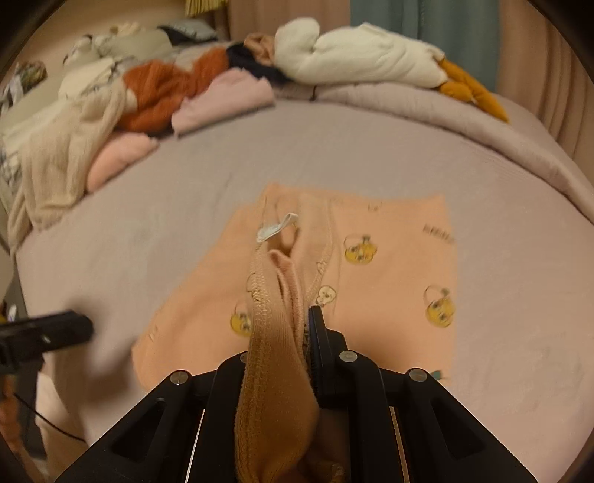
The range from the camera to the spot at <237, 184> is 11 in.
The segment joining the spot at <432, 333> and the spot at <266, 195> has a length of 8 in.
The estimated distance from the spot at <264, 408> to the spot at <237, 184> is 10 in.
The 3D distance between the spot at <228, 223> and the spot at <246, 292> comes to 4 in.
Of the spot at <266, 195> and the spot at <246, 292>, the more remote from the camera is the spot at <266, 195>.
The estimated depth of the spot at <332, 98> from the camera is 19 in.
